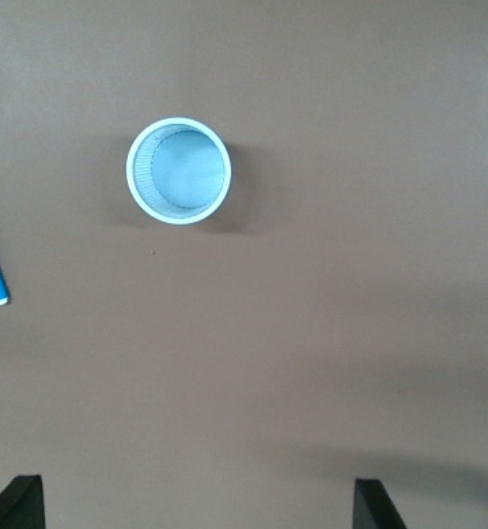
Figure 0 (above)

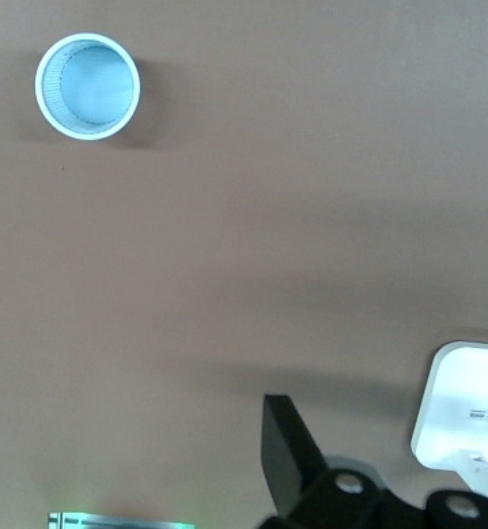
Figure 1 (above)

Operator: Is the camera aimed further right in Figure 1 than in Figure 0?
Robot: Yes.
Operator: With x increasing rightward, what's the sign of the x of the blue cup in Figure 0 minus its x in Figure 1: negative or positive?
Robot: Positive.
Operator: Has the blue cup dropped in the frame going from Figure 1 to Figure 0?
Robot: Yes.
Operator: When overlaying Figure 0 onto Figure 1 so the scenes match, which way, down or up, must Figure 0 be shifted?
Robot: Up.
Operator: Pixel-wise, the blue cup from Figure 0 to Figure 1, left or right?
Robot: Left.
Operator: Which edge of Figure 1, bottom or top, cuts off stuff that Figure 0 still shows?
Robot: Top.
